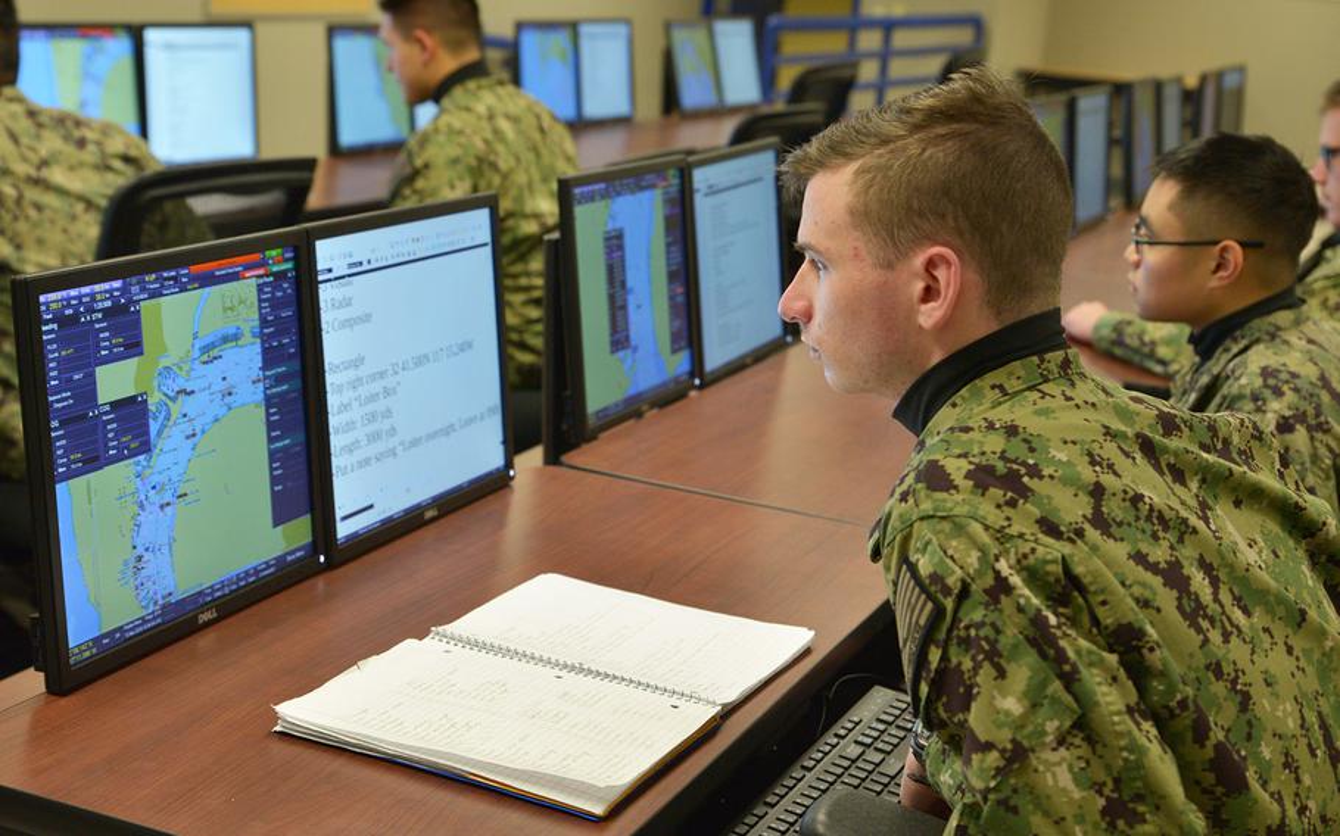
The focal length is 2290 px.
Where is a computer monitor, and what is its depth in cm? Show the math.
Position in the image: (165, 442)
Endpoints: (117, 667), (201, 248)
Span in pixels = √((201 − 117)² + (667 − 248)²) = 427 px
Real span ≈ 35.6 cm
Depth = focal length × real span / span in pixels = 2290 × 35.6 / 427 = 190.9 cm
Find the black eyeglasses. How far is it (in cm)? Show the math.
Position in the image: (1199, 243)
Endpoints: (1131, 240), (1264, 245)
Span in pixels = √((1264 − 1131)² + (245 − 240)²) = 133 px
Real span ≈ 15.6 cm
Depth = focal length × real span / span in pixels = 2290 × 15.6 / 133 = 268.6 cm
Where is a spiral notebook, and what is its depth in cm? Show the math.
Position in the image: (549, 693)
Endpoints: (276, 729), (810, 640)
Span in pixels = √((810 − 276)² + (729 − 640)²) = 541 px
Real span ≈ 44.3 cm
Depth = focal length × real span / span in pixels = 2290 × 44.3 / 541 = 187.5 cm
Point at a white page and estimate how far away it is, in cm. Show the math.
Position in the image: (496, 714)
Endpoints: (280, 705), (691, 736)
Span in pixels = √((691 − 280)² + (736 − 705)²) = 412 px
Real span ≈ 32.9 cm
Depth = focal length × real span / span in pixels = 2290 × 32.9 / 412 = 182.9 cm
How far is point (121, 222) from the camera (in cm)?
281.8
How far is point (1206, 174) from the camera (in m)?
2.619
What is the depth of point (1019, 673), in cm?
154.4
